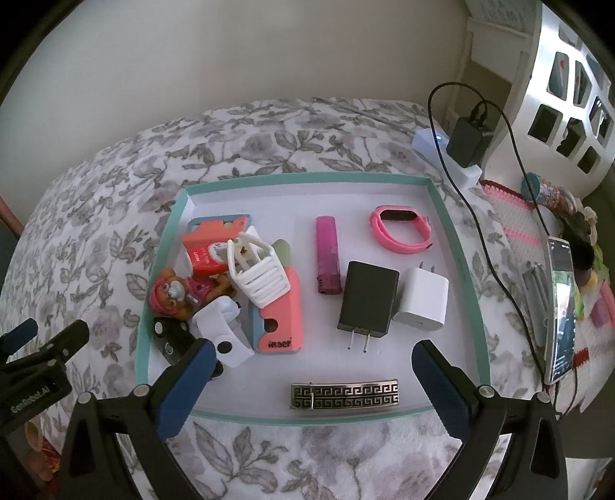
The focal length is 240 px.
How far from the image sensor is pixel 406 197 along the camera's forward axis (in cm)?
25.6

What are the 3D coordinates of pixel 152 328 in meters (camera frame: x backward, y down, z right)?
(-0.177, 0.053, -0.147)

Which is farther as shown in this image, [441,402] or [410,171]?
[410,171]

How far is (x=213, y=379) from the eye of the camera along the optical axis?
0.563ft

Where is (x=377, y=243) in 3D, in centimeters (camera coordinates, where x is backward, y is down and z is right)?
(-22.9, -2.8, 6.6)

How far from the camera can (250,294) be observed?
160mm

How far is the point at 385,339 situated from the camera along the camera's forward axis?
0.610 ft

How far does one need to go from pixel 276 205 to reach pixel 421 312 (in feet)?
0.608

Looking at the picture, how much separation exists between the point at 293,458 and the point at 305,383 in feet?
0.217

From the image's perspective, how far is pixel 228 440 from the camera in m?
0.149

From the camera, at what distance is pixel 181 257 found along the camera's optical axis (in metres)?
0.229

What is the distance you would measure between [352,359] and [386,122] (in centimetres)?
39.3

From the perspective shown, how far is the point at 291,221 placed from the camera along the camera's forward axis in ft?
0.801

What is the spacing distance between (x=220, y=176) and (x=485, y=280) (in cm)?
35.5

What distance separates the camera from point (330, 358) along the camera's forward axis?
0.594 feet

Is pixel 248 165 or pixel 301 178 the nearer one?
pixel 301 178

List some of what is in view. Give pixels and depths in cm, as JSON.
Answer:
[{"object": "magenta lighter", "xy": [328, 260], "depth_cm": 21.1}, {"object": "pink toy dog", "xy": [169, 294], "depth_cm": 17.3}, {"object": "white charger", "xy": [422, 300], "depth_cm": 17.2}, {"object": "pink wristband", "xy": [402, 229], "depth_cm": 23.7}, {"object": "white toy basket", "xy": [258, 275], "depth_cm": 15.3}, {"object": "white watch", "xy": [227, 327], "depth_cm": 13.8}]

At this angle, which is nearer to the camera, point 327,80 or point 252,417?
point 252,417
